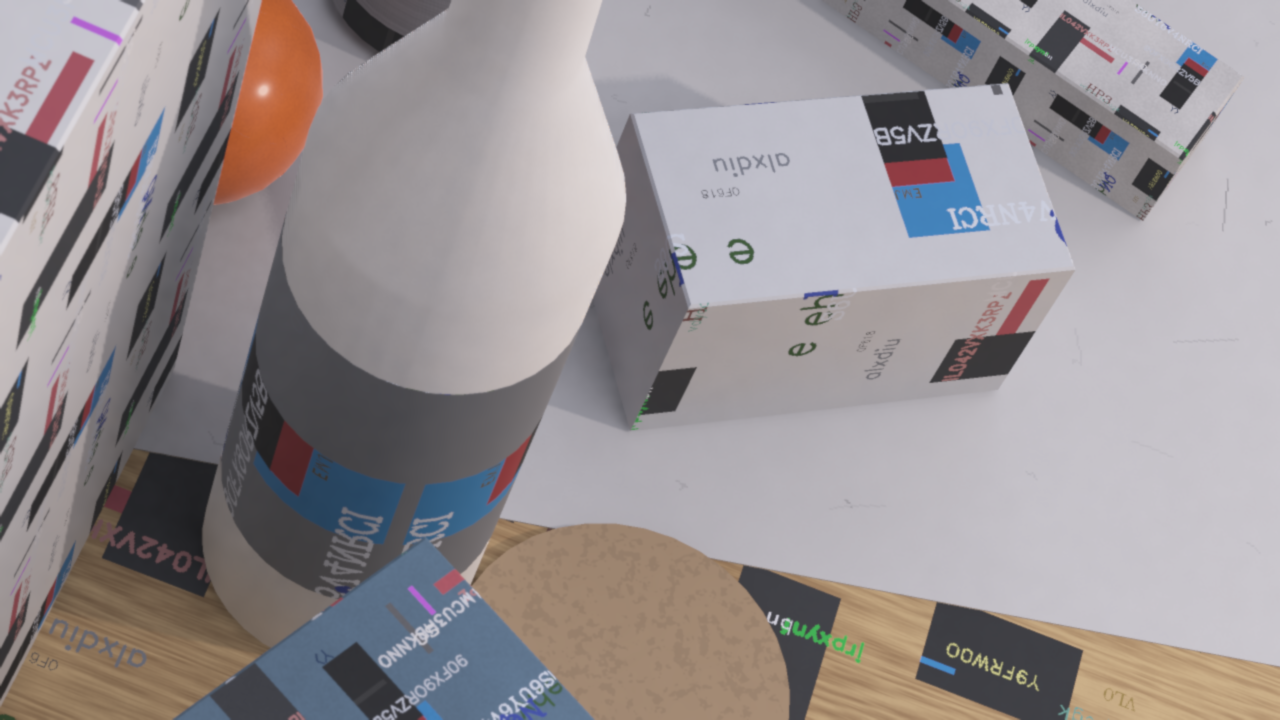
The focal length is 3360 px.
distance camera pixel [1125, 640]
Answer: around 981 millimeters
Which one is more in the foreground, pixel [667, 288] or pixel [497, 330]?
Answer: pixel [497, 330]
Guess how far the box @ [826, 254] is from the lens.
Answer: around 938 millimeters
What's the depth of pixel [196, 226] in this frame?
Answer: around 864 millimeters
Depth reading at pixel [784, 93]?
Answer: around 1054 millimeters
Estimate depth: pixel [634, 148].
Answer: around 947 millimeters
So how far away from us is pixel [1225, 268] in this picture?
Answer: around 1060 millimeters
